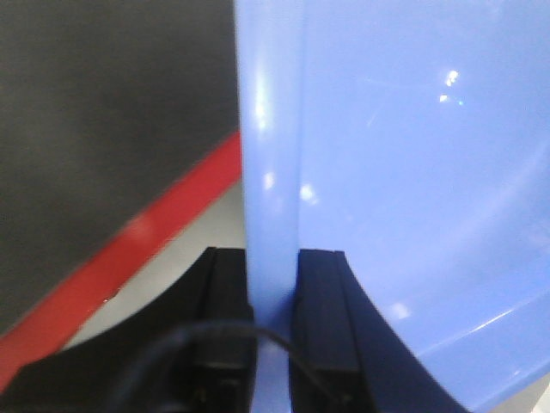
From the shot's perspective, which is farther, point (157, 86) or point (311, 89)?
point (157, 86)

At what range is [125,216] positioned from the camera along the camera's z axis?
28.8 centimetres

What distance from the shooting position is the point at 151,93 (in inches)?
12.03

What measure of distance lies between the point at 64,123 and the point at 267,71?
0.842 feet

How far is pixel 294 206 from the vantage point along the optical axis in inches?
3.53

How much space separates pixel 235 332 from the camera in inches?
3.21

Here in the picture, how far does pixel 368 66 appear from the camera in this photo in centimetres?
17.4

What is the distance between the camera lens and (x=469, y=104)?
7.24 inches

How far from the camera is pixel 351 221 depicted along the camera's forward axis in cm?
20.6

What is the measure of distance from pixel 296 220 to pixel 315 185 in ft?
0.361

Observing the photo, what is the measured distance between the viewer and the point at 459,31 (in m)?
0.171

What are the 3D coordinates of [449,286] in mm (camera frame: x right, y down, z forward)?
(94, 50, 218)

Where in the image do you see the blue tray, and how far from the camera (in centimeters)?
[412,172], 19.8 centimeters

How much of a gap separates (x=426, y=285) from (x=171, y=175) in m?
0.176

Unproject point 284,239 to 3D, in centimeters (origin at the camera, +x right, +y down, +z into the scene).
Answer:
(0.4, 1.1, 9.0)

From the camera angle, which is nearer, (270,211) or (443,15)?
(270,211)

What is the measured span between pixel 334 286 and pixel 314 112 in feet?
0.355

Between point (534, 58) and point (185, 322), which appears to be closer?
point (185, 322)
